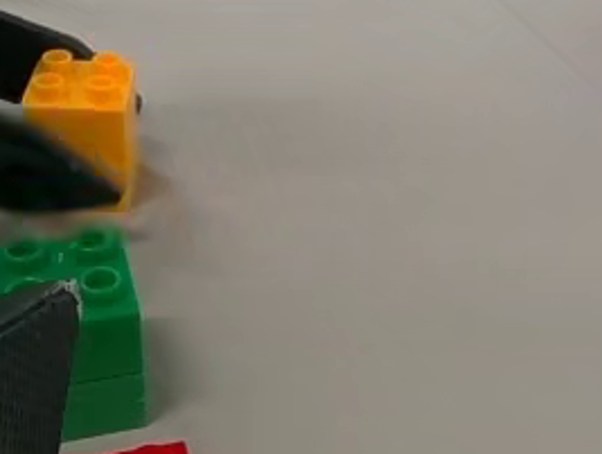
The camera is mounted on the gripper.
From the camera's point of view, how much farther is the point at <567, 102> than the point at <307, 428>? 149 millimetres
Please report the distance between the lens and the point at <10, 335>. 81 millimetres
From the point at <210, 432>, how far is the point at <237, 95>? 166 millimetres
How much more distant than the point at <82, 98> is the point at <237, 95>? 83 millimetres
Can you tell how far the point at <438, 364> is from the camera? 239 millimetres
